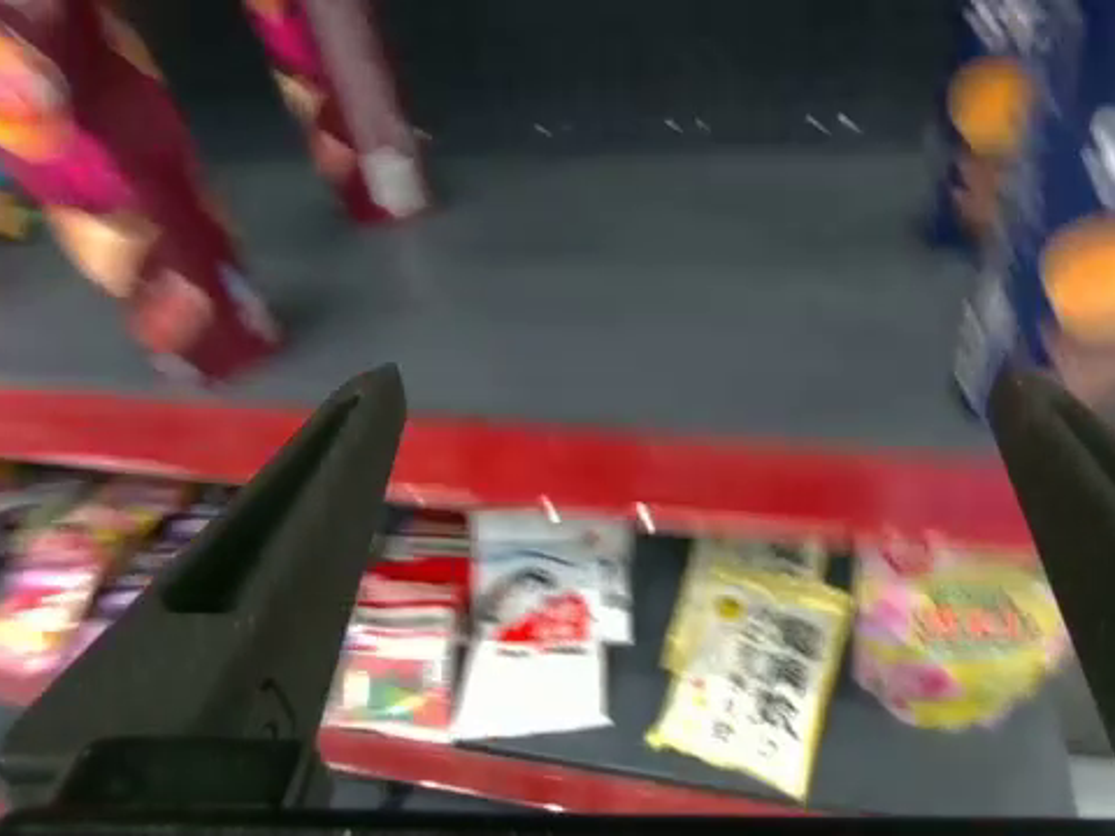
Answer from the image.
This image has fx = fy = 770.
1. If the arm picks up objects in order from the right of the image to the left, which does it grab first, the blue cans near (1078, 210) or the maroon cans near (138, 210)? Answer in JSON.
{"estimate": "the blue cans"}
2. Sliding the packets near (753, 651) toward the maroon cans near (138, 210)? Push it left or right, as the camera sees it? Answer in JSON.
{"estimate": "left"}
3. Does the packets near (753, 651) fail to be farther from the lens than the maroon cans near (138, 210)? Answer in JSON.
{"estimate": "no"}
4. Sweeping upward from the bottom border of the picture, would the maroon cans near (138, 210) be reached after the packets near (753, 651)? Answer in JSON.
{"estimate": "yes"}
